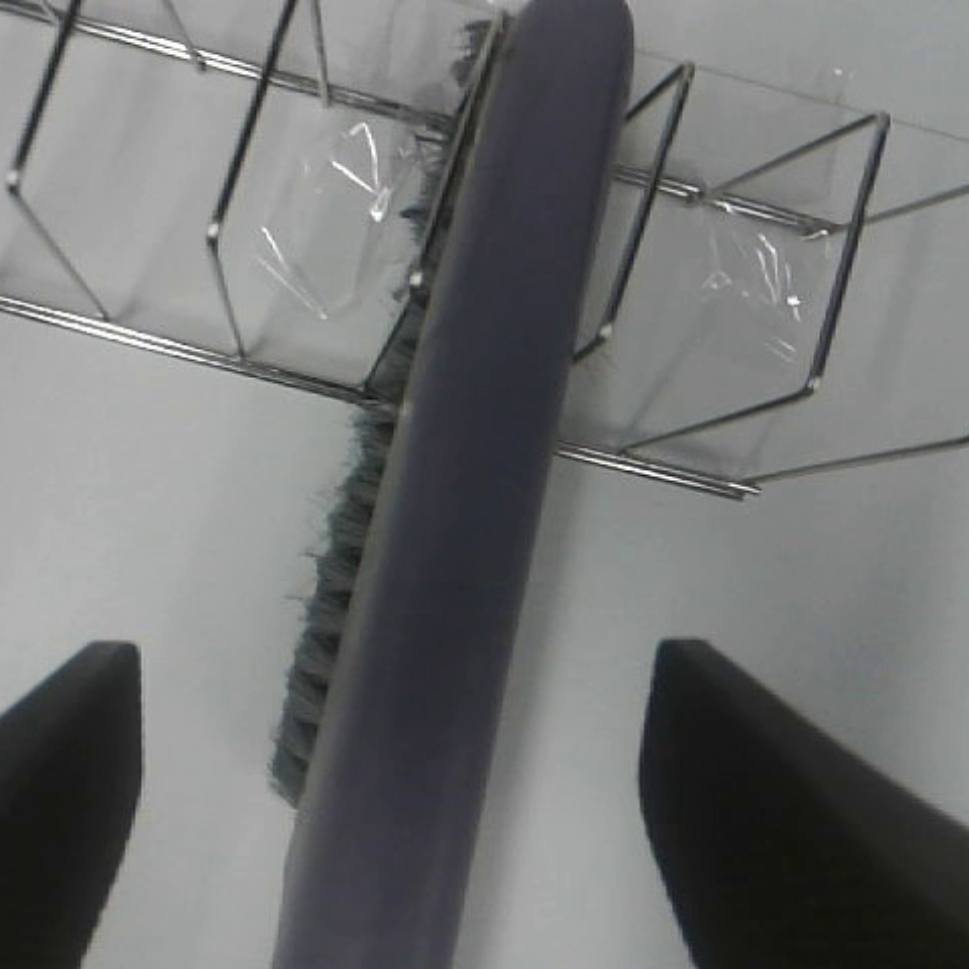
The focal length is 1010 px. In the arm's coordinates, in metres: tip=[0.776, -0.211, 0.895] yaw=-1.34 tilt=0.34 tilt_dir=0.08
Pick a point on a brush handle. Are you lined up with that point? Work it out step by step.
Brush handle: pixel (378, 869)
Spot straight below the gripper: (367, 613)
Gap right in the image ~ 0.001 m
Gap up in the image ~ -0.038 m
Image right, in the arm's axes = (cos(yaw), sin(yaw)) = (cos(-1.34), sin(-1.34)) = (0.229, -0.973)
Image up, in the arm's axes = (-sin(yaw), cos(yaw)) = (0.973, 0.229)
Move = gap right * image right + gap up * image up = 0.001 * (0.229, -0.973) + (-0.038) * (0.973, 0.229) = (-0.037, -0.010) m
New position = tip + move = (0.776, -0.211) + (-0.037, -0.010) = (0.739, -0.221) m
Length of the move = sqrt((-0.037)**2 + (-0.010)**2) = 0.038 m
Lined up (within 0.02 m)? 0.038 >= 0.02, so no
